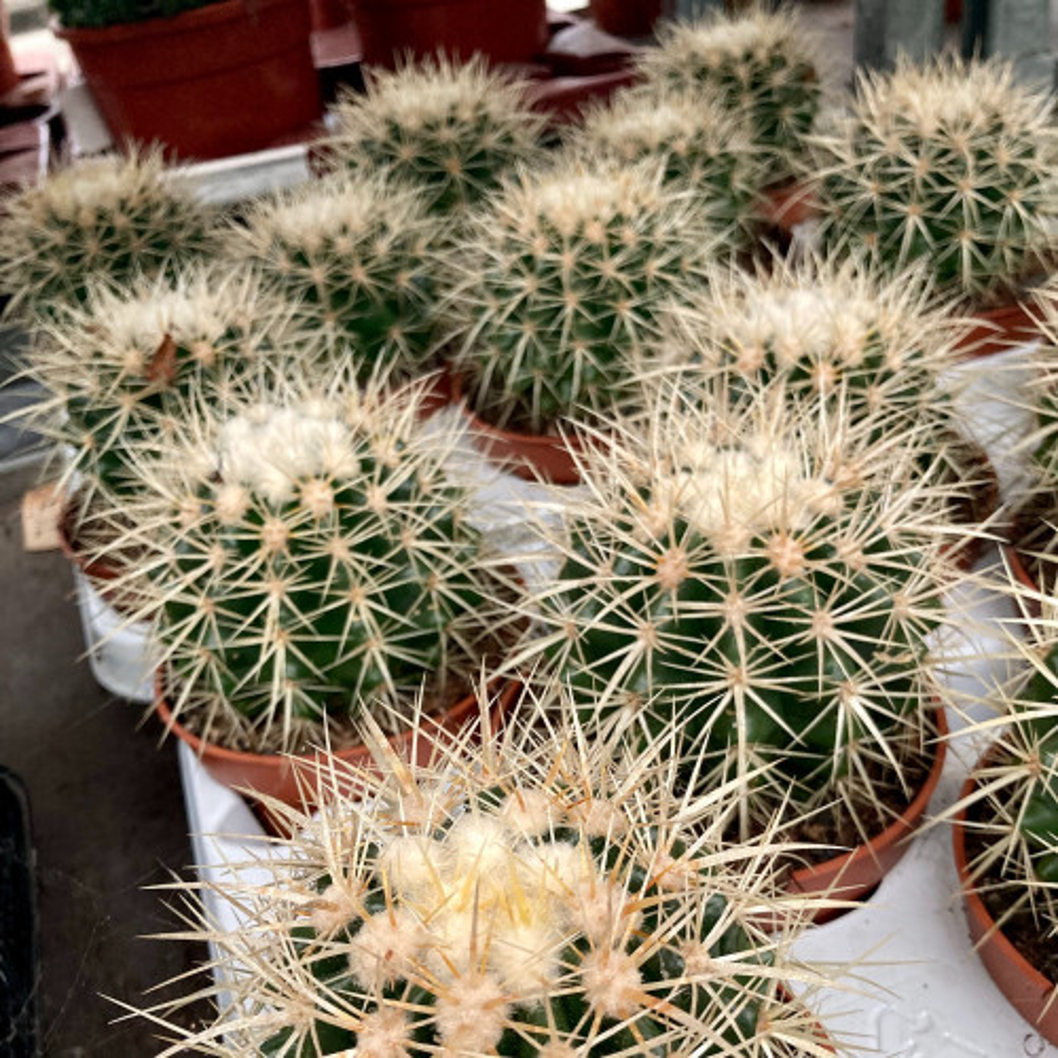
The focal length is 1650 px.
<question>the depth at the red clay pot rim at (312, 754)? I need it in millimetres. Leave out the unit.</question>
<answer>533</answer>
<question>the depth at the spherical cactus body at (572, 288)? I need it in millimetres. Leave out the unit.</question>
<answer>629</answer>
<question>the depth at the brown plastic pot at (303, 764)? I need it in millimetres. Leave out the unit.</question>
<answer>517</answer>
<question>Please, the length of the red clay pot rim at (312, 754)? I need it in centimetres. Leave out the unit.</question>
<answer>11.1</answer>
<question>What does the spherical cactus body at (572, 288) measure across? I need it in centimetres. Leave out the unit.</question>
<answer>11.5</answer>
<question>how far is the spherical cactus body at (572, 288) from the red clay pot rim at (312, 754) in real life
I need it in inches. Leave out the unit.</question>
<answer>8.2</answer>
